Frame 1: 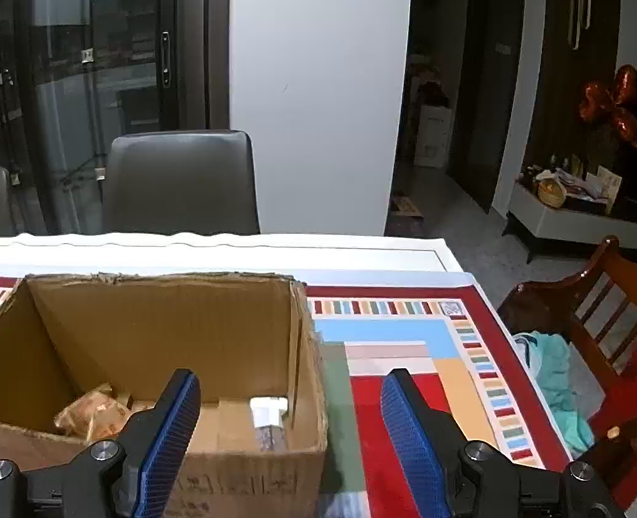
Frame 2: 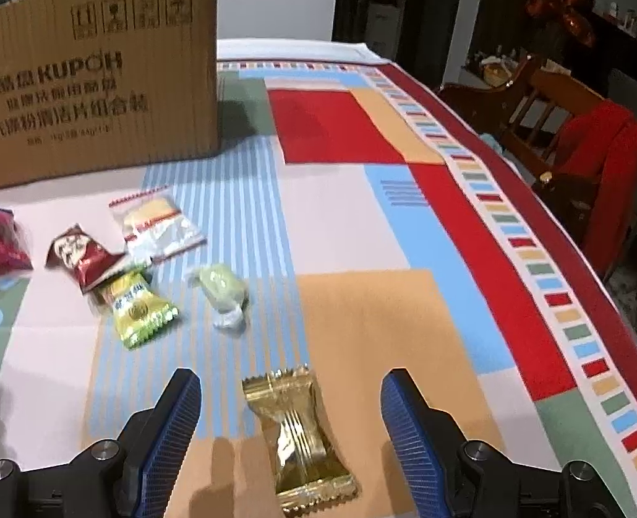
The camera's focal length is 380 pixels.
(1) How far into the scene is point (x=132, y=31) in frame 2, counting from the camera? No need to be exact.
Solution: 19 cm.
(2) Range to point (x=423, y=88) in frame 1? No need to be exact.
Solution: 326 cm.
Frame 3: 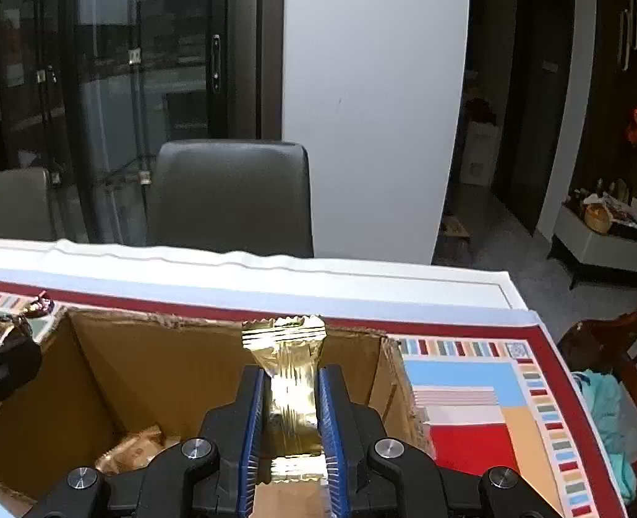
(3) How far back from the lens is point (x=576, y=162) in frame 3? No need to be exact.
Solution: 193 cm.
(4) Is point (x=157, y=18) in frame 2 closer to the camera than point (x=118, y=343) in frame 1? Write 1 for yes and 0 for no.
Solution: 1
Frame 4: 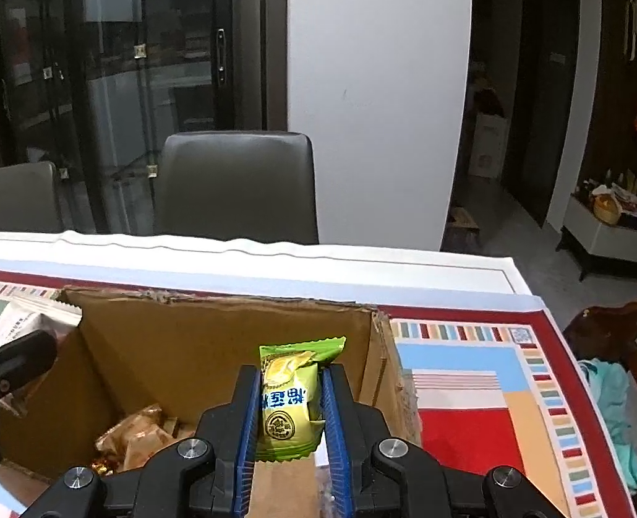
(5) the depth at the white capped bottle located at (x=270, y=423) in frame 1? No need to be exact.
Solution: 30 cm.
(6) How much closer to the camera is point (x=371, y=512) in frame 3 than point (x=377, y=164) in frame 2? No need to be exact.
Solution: 24 cm.
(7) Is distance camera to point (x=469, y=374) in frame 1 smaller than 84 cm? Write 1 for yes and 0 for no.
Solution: 1
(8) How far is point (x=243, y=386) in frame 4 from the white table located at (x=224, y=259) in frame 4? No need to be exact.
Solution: 48 cm.
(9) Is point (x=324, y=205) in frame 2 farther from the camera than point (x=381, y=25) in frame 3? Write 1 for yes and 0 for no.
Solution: 0
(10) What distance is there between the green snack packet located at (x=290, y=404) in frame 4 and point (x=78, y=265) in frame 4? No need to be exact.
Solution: 58 cm.
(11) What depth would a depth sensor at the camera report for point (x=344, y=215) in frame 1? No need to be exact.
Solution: 147 cm.
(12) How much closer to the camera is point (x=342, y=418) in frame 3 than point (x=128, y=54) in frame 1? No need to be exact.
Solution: 107 cm.
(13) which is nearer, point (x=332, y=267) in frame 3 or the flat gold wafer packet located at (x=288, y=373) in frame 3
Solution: The flat gold wafer packet located at (x=288, y=373) in frame 3.
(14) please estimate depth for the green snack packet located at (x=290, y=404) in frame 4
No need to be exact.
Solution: 10 cm.
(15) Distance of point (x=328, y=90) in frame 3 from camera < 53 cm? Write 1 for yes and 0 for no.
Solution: 0
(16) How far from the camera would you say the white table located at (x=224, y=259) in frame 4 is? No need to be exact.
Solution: 57 cm.
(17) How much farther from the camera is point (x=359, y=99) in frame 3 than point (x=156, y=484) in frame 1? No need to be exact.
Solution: 110 cm.
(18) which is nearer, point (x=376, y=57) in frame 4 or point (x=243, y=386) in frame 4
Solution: Point (x=243, y=386) in frame 4.
